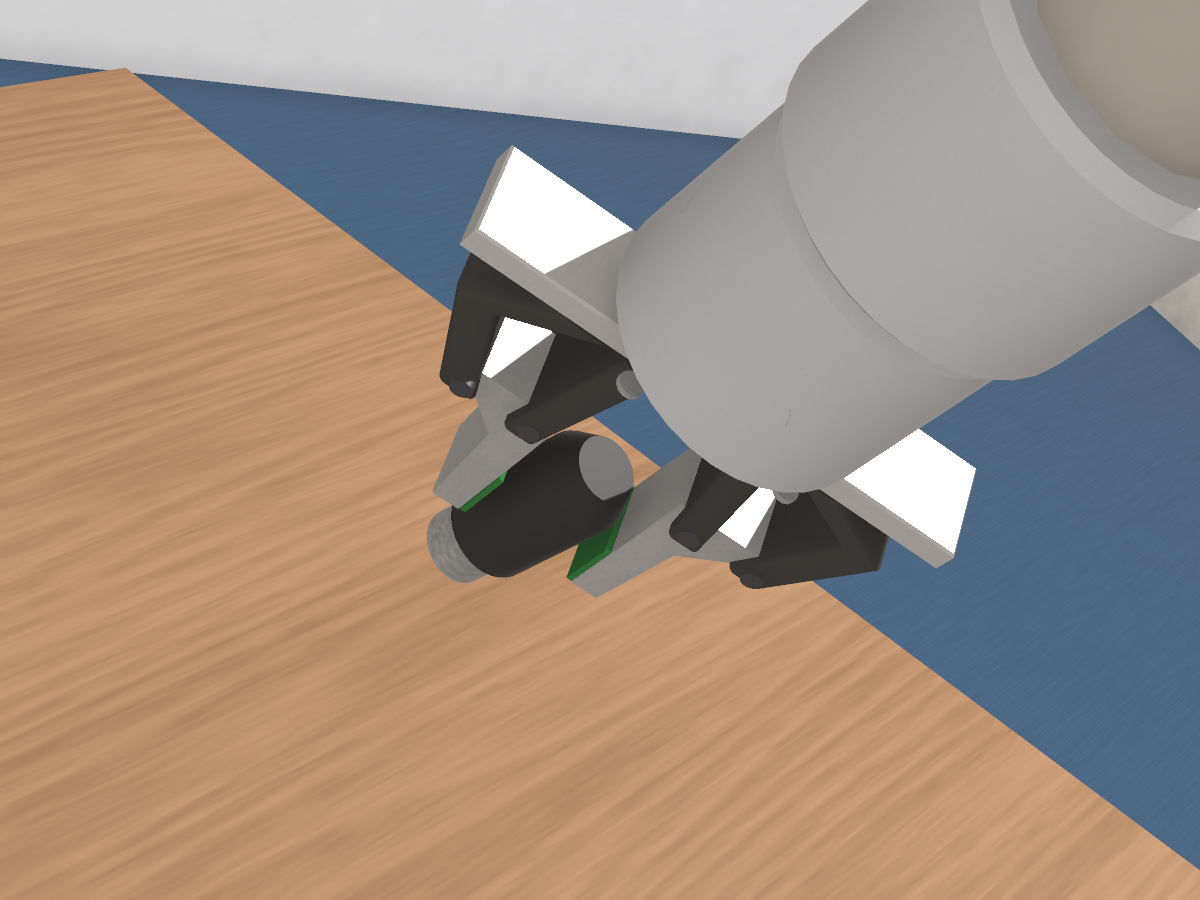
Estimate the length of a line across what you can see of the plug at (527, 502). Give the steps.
Actual span: about 1.9 cm
Opposite edges: (510, 468), (553, 555)
Apparent span = sqrt((553 - 510)^2 + (555 - 468)^2) = 97 px
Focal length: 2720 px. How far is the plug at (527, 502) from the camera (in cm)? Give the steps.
Distance from the camera = focal length * actual span / apparent span = 2720 * 1.9 / 97 = 53.3 cm
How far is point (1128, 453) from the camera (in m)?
3.008
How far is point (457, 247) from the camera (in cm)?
273.1
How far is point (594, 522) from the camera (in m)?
0.516
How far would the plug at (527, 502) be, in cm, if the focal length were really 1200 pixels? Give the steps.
Distance from the camera = focal length * actual span / apparent span = 1200 * 1.9 / 97 = 23.5 cm
